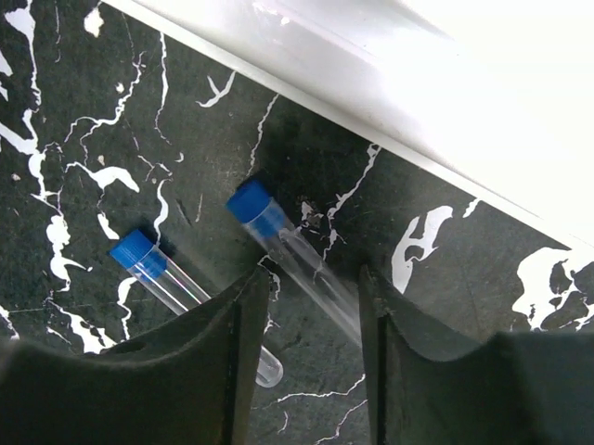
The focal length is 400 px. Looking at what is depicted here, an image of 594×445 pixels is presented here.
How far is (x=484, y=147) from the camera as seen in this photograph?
112 mm

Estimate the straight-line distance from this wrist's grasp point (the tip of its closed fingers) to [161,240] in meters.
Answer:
0.056

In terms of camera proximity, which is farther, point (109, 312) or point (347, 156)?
point (109, 312)

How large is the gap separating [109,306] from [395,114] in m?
0.135

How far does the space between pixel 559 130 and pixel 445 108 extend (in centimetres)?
3.4

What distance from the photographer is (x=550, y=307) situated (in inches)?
5.81

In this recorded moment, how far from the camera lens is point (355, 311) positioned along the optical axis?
158mm

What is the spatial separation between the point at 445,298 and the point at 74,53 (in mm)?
149

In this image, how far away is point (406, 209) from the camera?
0.136 m

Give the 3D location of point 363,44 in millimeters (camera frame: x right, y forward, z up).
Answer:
(17, 103, 46)

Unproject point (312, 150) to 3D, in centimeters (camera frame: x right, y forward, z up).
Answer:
(0.5, 13.1, 2.3)

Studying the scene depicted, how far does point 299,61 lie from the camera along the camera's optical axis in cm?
10.5

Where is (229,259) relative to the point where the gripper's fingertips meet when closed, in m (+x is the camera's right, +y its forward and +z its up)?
(-0.030, 0.004, 0.005)

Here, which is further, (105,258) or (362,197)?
(105,258)

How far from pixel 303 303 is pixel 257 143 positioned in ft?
0.215

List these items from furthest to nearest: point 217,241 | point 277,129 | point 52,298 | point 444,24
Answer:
point 52,298
point 217,241
point 277,129
point 444,24

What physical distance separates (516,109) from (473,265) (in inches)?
2.35

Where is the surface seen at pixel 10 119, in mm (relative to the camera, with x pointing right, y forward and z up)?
(-92, 137, 33)

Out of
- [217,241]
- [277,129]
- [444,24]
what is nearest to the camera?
[444,24]

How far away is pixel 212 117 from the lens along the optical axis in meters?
0.130

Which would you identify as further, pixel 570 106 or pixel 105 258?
pixel 105 258

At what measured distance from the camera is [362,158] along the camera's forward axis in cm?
13.0

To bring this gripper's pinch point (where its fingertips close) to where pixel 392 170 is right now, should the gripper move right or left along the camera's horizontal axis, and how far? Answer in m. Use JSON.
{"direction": "right", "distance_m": 0.026}

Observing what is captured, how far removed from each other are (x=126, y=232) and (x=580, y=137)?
15.2cm

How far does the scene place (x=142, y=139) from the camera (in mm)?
136

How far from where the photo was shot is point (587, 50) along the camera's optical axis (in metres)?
0.098

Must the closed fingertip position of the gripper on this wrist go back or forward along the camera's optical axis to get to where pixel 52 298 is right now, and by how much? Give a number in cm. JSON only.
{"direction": "forward", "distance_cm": 2.2}
